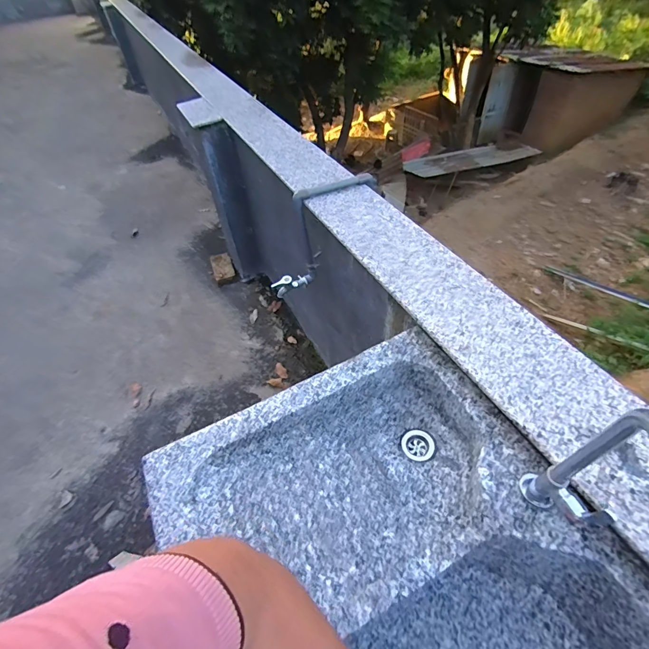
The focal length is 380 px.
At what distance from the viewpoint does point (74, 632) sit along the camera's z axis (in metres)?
0.164

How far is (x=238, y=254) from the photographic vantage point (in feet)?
5.693

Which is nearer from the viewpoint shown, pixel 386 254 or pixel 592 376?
pixel 592 376

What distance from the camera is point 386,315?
0.826 meters

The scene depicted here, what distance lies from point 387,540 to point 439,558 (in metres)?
0.073

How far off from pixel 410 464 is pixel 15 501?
1324mm

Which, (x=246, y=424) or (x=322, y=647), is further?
(x=246, y=424)

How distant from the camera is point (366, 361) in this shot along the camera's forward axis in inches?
25.86

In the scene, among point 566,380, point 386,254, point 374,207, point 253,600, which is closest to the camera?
point 253,600

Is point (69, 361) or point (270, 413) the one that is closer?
point (270, 413)

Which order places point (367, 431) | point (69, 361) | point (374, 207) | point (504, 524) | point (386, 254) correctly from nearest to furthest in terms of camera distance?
1. point (504, 524)
2. point (367, 431)
3. point (386, 254)
4. point (374, 207)
5. point (69, 361)

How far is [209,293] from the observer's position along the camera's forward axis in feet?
5.747

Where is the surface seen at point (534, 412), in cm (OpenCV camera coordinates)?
(29.5, 12.4, 52.7)

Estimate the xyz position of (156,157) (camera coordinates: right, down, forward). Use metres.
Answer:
(-1.046, -1.040, 2.338)

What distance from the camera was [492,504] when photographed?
0.495 metres

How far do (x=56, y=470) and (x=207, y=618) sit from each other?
1.380 metres

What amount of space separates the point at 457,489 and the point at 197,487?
39.6cm

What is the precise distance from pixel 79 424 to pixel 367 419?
124.8 cm

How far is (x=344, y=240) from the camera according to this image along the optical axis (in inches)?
32.41

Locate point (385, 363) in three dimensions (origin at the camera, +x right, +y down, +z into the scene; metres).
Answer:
(0.106, 0.067, 0.653)

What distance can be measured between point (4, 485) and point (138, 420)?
1.441 feet

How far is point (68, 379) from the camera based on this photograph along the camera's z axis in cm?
143.7

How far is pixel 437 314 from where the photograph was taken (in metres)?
0.657
